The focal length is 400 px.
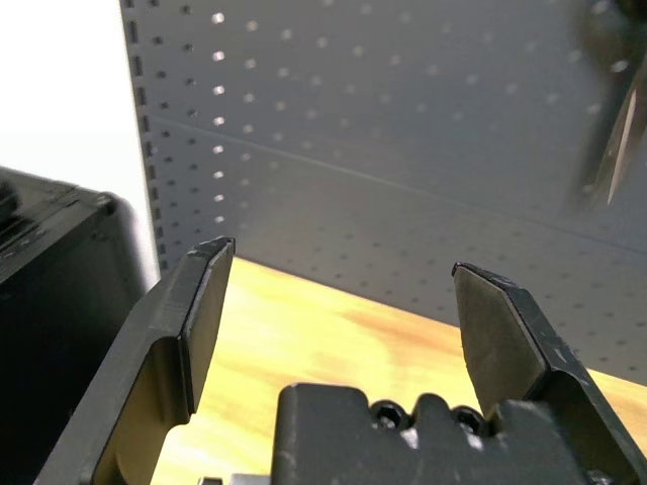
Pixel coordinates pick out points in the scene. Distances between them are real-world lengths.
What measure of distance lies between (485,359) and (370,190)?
221 millimetres

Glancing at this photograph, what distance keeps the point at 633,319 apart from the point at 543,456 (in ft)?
1.013

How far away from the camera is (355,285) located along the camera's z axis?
36.6 cm

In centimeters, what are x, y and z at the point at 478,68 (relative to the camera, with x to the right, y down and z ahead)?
(9.6, -10.7, 23.9)

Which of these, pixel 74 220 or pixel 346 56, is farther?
pixel 74 220

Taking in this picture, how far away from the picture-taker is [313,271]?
1.226 feet

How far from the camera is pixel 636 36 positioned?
0.678 ft

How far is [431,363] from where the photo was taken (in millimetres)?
300

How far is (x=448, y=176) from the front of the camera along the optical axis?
282 mm

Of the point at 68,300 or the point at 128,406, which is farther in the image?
the point at 68,300

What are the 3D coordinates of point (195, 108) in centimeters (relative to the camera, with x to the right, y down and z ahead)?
(-10.2, -11.3, 32.9)

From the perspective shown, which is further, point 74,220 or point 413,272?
point 74,220

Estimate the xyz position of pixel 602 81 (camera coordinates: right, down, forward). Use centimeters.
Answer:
(15.9, -9.2, 22.2)

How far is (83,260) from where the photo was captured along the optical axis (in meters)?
0.511

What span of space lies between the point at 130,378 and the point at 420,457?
0.161 ft

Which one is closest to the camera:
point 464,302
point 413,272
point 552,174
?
point 464,302

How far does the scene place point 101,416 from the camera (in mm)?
63

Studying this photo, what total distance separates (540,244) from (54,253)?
521 mm

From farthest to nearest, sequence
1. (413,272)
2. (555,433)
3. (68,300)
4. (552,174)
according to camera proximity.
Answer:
(68,300) > (413,272) > (552,174) > (555,433)

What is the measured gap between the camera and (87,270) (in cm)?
51.9

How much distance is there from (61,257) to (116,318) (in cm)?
14.9

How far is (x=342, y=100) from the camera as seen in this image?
0.278m

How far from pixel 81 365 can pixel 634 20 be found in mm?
666
